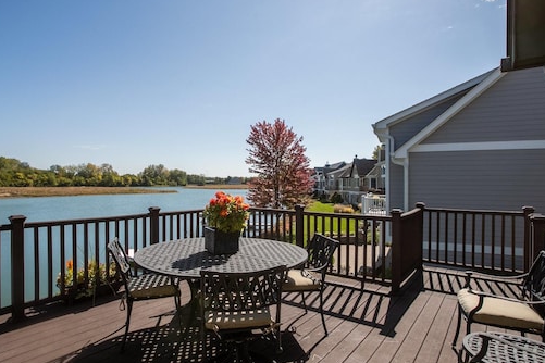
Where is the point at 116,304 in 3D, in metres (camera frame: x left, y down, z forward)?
(1.89, 1.49, 3.55)

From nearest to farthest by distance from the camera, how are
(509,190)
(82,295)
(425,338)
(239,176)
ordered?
(425,338)
(82,295)
(509,190)
(239,176)

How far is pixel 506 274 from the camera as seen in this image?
482 cm

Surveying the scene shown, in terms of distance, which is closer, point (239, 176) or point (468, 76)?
point (468, 76)

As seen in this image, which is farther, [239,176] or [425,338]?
[239,176]

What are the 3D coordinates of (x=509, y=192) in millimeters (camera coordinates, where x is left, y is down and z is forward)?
(-5742, 259, 7619)

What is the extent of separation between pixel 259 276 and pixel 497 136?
26.8 feet

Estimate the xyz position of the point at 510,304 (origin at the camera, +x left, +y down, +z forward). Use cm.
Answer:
(-194, 100, 259)

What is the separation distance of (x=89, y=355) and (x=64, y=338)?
0.50m

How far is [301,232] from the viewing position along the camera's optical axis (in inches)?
190

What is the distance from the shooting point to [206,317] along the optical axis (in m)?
2.19

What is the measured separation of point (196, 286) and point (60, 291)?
2.01 m

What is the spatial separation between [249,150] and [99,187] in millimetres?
9222

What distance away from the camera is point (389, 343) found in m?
2.79

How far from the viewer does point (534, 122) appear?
7.47m

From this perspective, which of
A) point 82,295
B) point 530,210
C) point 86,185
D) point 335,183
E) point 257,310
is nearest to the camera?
point 257,310

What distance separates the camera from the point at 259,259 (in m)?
2.84

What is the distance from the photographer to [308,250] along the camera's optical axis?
344 centimetres

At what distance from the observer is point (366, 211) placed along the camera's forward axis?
1132 cm

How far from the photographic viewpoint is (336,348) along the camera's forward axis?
2689 millimetres

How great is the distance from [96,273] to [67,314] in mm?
511

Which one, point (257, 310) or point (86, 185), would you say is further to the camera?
point (86, 185)

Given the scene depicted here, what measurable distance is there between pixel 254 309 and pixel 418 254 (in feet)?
11.9
